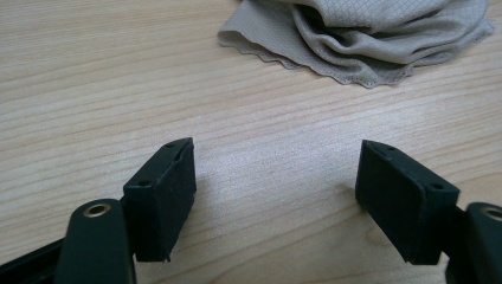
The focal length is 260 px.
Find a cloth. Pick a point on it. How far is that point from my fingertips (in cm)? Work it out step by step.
Where the fingertips would meet: pixel (273, 159), depth ≈ 11.4 cm
Cloth: pixel (368, 36), depth ≈ 13.0 cm
Ahead = object depth − fingertip depth = 13.0 − 11.4 = 1.6 cm
Right of the fingertips ≈ 5.0 cm
Down from the fingertips ≈ -6.2 cm
Distance = √(ahead² + right² + down²) = √(1.6² + 5.0² + (-6.2)²) = 8.1 cm
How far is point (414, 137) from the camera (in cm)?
11.8
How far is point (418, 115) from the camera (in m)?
0.12
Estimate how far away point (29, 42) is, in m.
0.15
